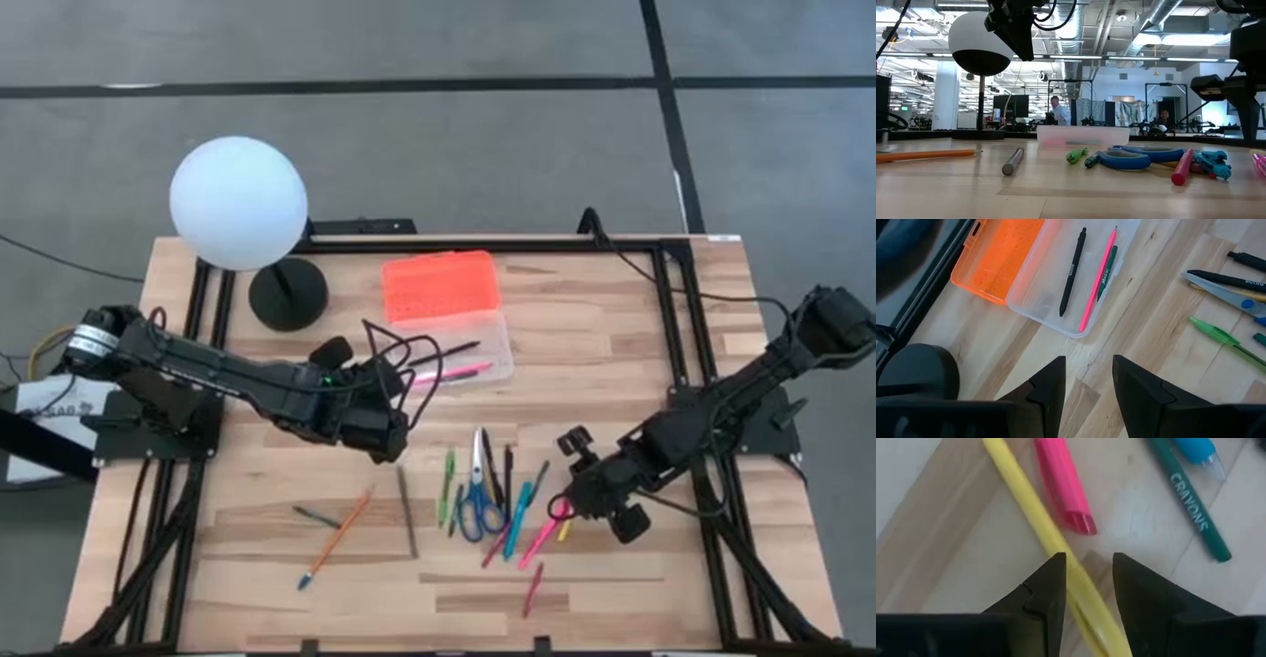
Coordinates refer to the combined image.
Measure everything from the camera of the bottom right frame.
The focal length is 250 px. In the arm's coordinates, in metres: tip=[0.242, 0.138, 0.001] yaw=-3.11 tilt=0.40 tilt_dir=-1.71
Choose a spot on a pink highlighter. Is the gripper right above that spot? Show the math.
Pink highlighter: at (1053, 452)
Going straight down, the gripper lands at: (1084, 558)
Error right in the image ~ -0.016 m
Error up in the image ~ 0.051 m
Image right, in the arm's axes = (cos(yaw), sin(yaw)) = (cos(-3.11), sin(-3.11)) = (-1.000, -0.032)
Image up, in the arm's axes = (-sin(yaw), cos(yaw)) = (0.032, -1.000)
Move = error right * image right + error up * image up = -0.016 * (-1.000, -0.032) + 0.051 * (0.032, -1.000) = (0.018, -0.050) m
Goal = tip + move = (0.242, 0.138) + (0.018, -0.050) = (0.260, 0.088) m
Length of the move = sqrt(0.018**2 + (-0.050)**2) = 0.053 m
Lined up (within 0.02 m)? 0.053 >= 0.02, so no
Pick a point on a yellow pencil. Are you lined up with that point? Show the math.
Yellow pencil: at (1042, 525)
Going straight down, the gripper lands at: (1084, 558)
Error right in the image ~ -0.022 m
Error up in the image ~ 0.016 m
Image right, in the arm's axes = (cos(yaw), sin(yaw)) = (cos(-3.11), sin(-3.11)) = (-1.000, -0.032)
Image up, in the arm's axes = (-sin(yaw), cos(yaw)) = (0.032, -1.000)
Move = error right * image right + error up * image up = -0.022 * (-1.000, -0.032) + 0.016 * (0.032, -1.000) = (0.023, -0.015) m
Goal = tip + move = (0.242, 0.138) + (0.023, -0.015) = (0.265, 0.123) m
Length of the move = sqrt(0.023**2 + (-0.015)**2) = 0.027 m
Lined up (within 0.02 m)? 0.027 >= 0.02, so no
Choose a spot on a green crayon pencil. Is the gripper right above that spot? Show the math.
Green crayon pencil: at (1189, 510)
Going straight down, the gripper lands at: (1084, 558)
Error right in the image ~ 0.053 m
Error up in the image ~ 0.023 m
Image right, in the arm's axes = (cos(yaw), sin(yaw)) = (cos(-3.11), sin(-3.11)) = (-1.000, -0.032)
Image up, in the arm's axes = (-sin(yaw), cos(yaw)) = (0.032, -1.000)
Move = error right * image right + error up * image up = 0.053 * (-1.000, -0.032) + 0.023 * (0.032, -1.000) = (-0.052, -0.025) m
Goal = tip + move = (0.242, 0.138) + (-0.052, -0.025) = (0.190, 0.113) m
Length of the move = sqrt((-0.052)**2 + (-0.025)**2) = 0.058 m
Lined up (within 0.02 m)? 0.058 >= 0.02, so no
